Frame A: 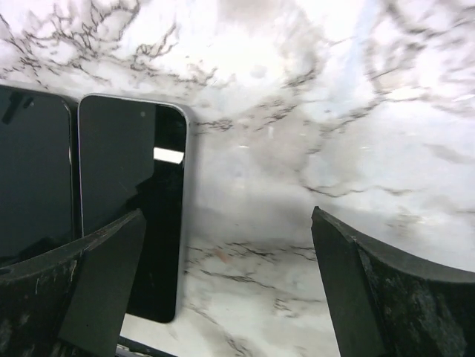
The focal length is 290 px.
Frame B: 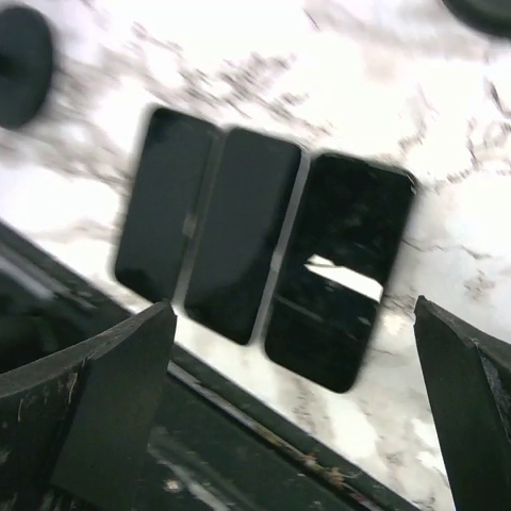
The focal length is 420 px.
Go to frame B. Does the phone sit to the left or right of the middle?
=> Right.
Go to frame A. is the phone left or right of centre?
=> Left.
